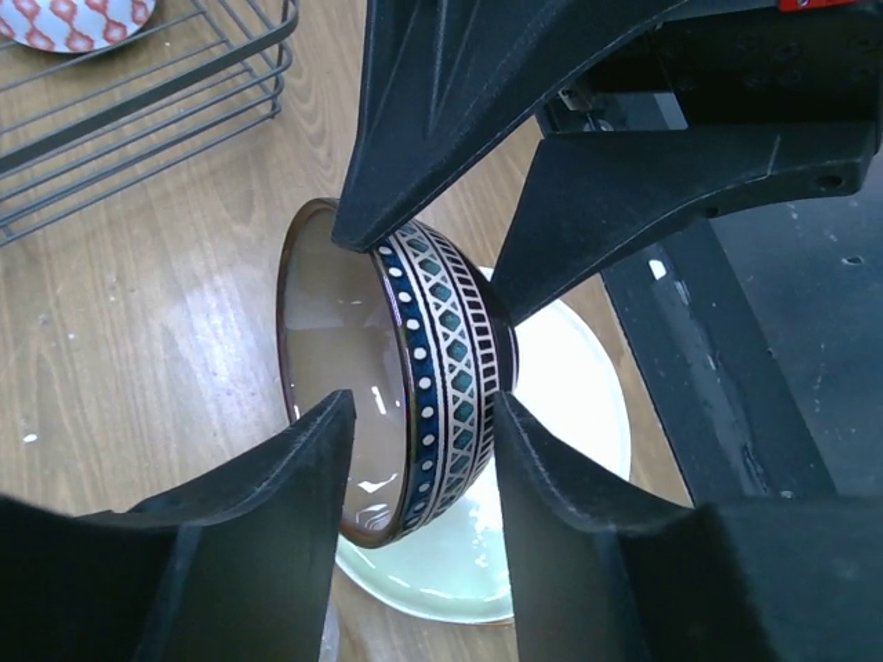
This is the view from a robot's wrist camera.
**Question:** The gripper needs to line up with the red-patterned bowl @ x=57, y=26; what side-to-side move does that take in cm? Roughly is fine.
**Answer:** Left: 25 centimetres.

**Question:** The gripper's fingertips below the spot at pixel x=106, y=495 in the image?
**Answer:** No.

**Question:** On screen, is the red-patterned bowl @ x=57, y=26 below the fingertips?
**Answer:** No.

